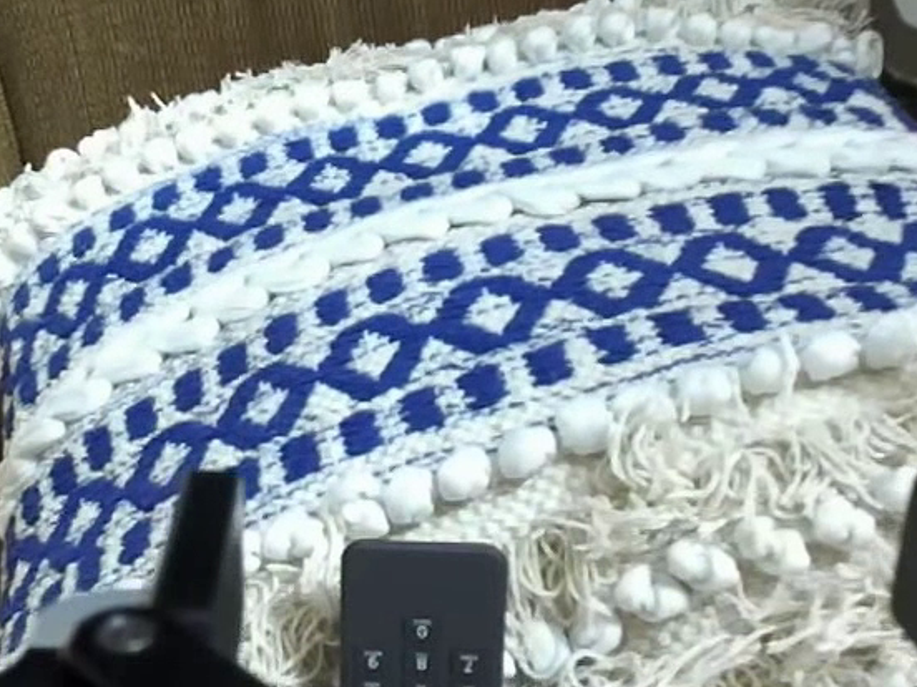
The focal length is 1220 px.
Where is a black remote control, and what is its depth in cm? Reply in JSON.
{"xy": [426, 589], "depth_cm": 33.3}
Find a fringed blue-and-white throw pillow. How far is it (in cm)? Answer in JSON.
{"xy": [559, 279], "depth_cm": 42.5}
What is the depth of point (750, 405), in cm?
36.2
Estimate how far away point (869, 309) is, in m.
0.39
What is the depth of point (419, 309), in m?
0.43
